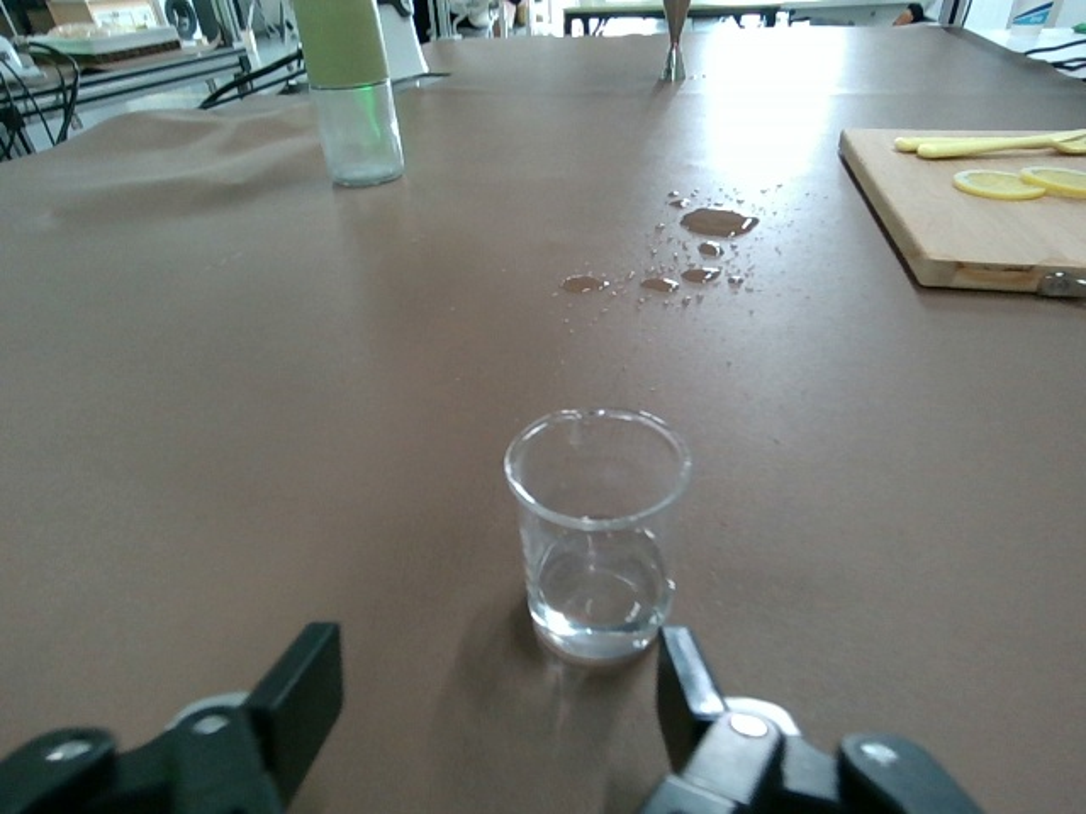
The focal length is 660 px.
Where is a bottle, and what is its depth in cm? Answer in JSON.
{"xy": [336, 29], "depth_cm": 53.8}
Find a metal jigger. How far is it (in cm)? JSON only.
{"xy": [669, 75], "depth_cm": 102.4}
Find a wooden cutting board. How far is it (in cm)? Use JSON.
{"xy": [956, 238], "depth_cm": 39.4}
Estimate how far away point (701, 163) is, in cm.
61.7
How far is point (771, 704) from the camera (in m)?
0.176
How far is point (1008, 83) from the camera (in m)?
0.882
